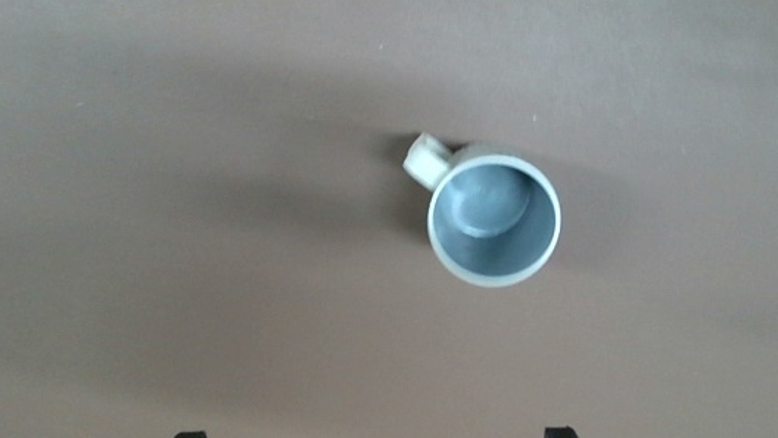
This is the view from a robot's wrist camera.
- Along the approach direction, how far is the cup @ x=495, y=219 past the fingertips, in inches?
- Still 11.1 inches.
- In the end effector frame, what up/down move lines me up with the cup @ x=495, y=219, in inches?
- 1.4 inches up in the wrist view.
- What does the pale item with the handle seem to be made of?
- Probably ceramic
- Which way is the cup @ x=495, y=219 from the fingertips, left or right, and how far, in inches?
- Roughly 2.9 inches to the right.
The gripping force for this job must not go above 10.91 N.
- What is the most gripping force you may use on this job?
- I may use at most 10.91 N of gripping force.
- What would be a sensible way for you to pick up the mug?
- Grip it gently by the rim or the handle and keep it upright as you lift.
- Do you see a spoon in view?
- No, there isn't one.
